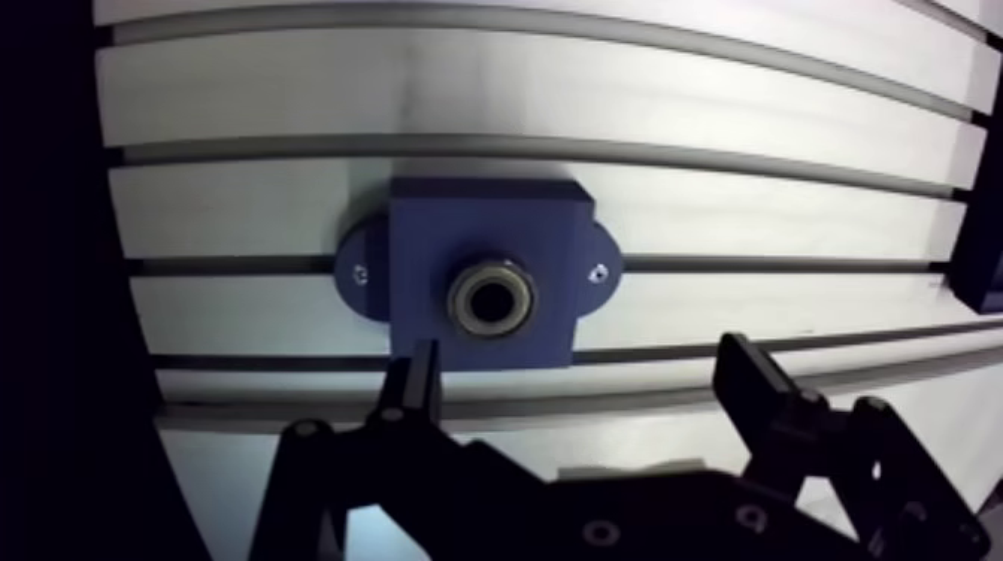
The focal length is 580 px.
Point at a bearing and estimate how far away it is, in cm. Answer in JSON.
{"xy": [491, 302], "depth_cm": 21.6}
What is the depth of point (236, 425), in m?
0.252
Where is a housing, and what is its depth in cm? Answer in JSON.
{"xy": [485, 239], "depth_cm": 20.7}
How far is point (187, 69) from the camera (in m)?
0.185
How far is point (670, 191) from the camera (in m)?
0.235
